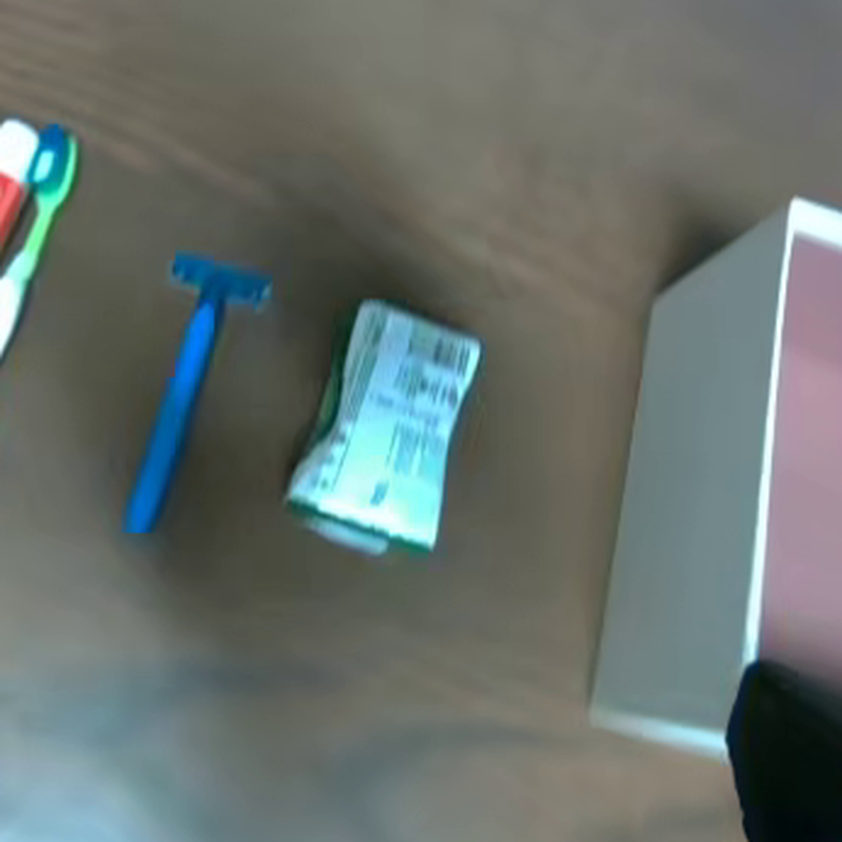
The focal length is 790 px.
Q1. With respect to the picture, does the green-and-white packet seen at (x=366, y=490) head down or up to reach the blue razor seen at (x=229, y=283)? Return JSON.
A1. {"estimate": "up"}

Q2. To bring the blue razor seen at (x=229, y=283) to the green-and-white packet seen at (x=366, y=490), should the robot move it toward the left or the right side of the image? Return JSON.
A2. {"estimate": "right"}

